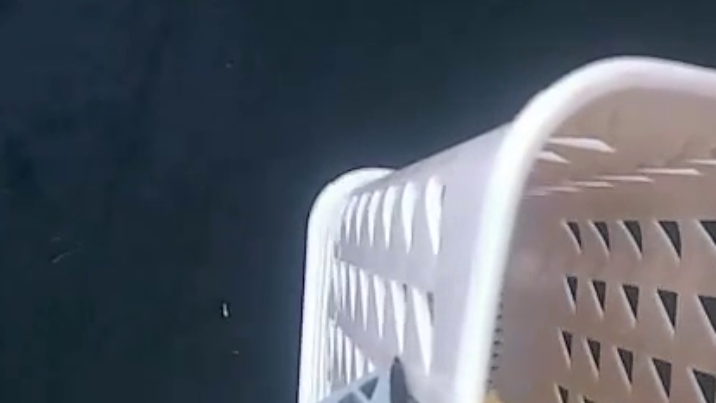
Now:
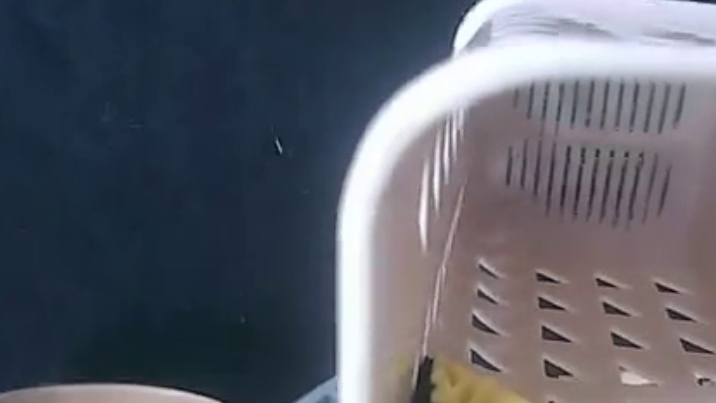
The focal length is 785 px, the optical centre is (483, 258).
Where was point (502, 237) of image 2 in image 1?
out of view
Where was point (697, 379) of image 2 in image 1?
out of view
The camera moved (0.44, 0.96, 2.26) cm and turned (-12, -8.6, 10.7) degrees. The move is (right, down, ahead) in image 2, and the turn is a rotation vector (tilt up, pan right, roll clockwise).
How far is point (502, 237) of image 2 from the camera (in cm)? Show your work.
Same point in image 1: out of view, so can't triangulate
Depth: about 23.8 cm
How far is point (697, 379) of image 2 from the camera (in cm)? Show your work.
Same point in image 1: out of view, so can't triangulate
Depth: about 18.7 cm
